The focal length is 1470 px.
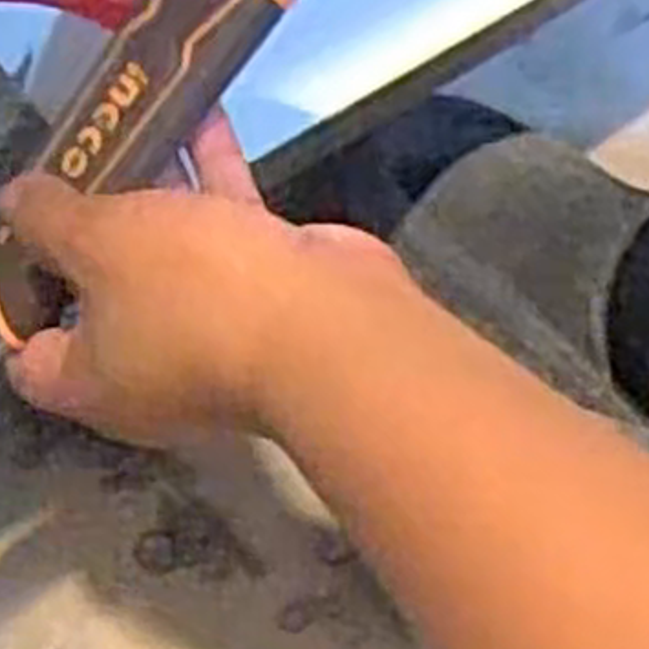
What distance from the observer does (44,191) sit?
0.42 metres

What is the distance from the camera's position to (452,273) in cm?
66.0

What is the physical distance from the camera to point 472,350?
1.218ft

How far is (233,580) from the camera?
24.49 inches

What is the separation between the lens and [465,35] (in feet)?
1.95

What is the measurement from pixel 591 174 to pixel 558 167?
1.5 cm

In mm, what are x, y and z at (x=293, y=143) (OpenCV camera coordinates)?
(-12, -67, 557)

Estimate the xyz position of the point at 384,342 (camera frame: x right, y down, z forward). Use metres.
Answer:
(0.015, 0.005, 0.371)

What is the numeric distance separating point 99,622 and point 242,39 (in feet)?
0.91

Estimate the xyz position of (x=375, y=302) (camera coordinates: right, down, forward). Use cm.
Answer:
(1.3, -0.6, 38.1)

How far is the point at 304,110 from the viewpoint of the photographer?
561mm

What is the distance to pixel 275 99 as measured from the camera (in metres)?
0.56

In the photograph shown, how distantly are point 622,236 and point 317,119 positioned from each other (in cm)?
15.4

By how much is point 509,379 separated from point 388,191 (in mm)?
342

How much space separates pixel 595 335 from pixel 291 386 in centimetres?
30.4

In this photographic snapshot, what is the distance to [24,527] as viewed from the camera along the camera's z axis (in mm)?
625

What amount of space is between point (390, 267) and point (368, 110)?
0.624 feet

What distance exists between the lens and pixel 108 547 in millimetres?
624
